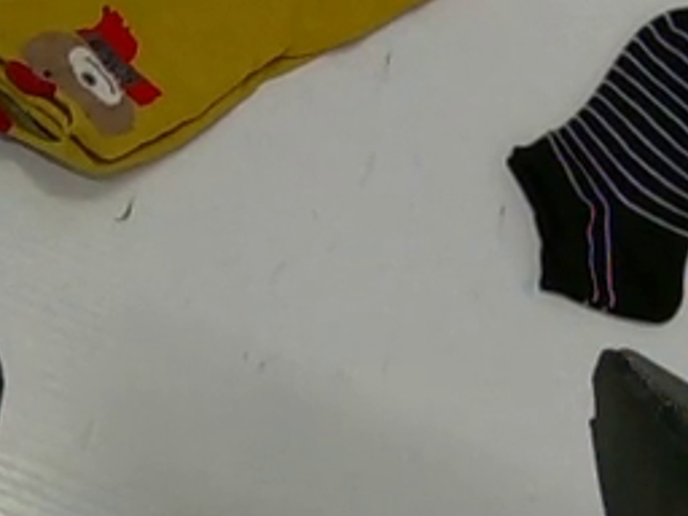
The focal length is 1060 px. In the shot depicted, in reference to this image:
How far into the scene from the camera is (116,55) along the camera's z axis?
0.421 meters

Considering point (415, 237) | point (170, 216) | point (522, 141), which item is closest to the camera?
point (170, 216)

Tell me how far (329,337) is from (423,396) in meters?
0.045

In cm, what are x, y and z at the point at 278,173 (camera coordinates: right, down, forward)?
(-2.7, -3.5, 43.8)

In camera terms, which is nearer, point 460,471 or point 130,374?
point 130,374

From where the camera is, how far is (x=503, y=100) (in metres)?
0.495

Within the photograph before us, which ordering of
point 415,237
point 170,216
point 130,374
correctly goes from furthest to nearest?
1. point 415,237
2. point 170,216
3. point 130,374

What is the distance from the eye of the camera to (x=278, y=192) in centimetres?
43.5

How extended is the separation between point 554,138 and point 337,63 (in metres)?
0.107

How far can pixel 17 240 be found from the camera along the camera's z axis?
15.32 inches

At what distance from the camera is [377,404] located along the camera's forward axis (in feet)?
1.360

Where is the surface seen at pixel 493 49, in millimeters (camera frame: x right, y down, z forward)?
(71, -100, 505)

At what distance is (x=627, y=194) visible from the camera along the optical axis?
493mm

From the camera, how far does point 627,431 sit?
0.133m

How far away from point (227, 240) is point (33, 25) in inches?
4.48

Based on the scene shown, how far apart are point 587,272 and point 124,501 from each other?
223 millimetres

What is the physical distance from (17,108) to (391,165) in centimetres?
16.0

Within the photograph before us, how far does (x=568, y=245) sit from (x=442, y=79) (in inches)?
3.79

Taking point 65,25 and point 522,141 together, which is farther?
point 522,141

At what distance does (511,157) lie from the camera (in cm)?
47.8

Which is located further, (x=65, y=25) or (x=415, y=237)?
(x=415, y=237)

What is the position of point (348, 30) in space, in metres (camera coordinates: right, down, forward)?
(0.002, -0.102, 0.470)

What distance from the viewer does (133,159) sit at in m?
0.404
